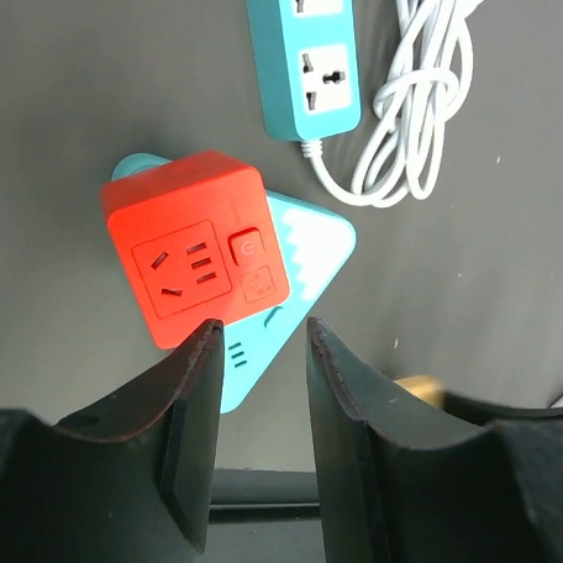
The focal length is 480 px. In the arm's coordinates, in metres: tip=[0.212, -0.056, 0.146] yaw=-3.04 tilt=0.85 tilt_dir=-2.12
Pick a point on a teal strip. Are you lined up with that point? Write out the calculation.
Teal strip: pixel (310, 45)
Spot straight below the gripper: (198, 295)
Offset right in the picture ≈ 0.099 m
Offset up in the picture ≈ 0.110 m
Picture right, in the arm's axes = (cos(yaw), sin(yaw)) = (cos(-3.04), sin(-3.04)) = (-0.995, -0.101)
Picture up, in the arm's axes = (-sin(yaw), cos(yaw)) = (0.101, -0.995)
Move = offset right · picture right + offset up · picture up = 0.099 · (-0.995, -0.101) + 0.110 · (0.101, -0.995) = (-0.087, -0.119) m
Target = tip + move = (0.212, -0.056) + (-0.087, -0.119) = (0.125, -0.175) m
Distance to move = √((-0.087)² + (-0.119)²) = 0.147 m
Lined up (within 0.02 m)? 0.147 ≥ 0.02, so no
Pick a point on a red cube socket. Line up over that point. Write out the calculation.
Red cube socket: pixel (195, 245)
Spot straight below the gripper: (198, 295)
Offset right in the picture ≈ -0.001 m
Offset up in the picture ≈ 0.019 m
Picture right, in the arm's axes = (cos(yaw), sin(yaw)) = (cos(-3.04), sin(-3.04)) = (-0.995, -0.101)
Picture up, in the arm's axes = (-sin(yaw), cos(yaw)) = (0.101, -0.995)
Move = offset right · picture right + offset up · picture up = -0.001 · (-0.995, -0.101) + 0.019 · (0.101, -0.995) = (0.003, -0.019) m
Target = tip + move = (0.212, -0.056) + (0.003, -0.019) = (0.215, -0.075) m
Distance to move = √(0.003² + (-0.019)²) = 0.019 m
Already lined up (within 0.02 m)? 0.019 < 0.02, so yes
